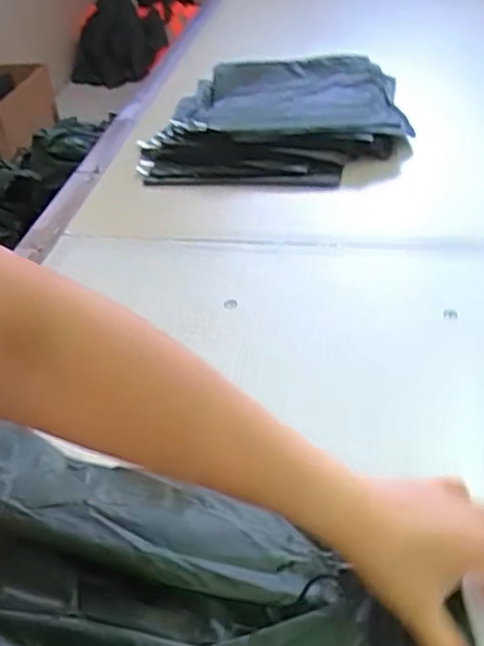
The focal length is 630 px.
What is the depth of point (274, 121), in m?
0.957
